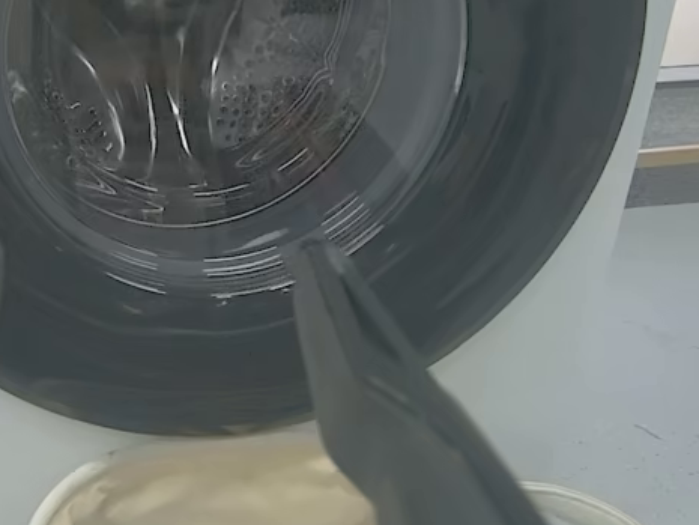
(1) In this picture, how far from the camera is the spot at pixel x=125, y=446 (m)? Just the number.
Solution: 0.533
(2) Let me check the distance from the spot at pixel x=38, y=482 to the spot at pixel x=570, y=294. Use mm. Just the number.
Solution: 414
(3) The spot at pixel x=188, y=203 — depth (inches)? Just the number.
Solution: 20.3
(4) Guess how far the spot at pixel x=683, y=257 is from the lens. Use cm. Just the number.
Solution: 133.7
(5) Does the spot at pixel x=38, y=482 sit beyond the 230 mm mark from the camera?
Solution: yep
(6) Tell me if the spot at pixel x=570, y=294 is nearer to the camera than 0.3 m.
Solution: nope
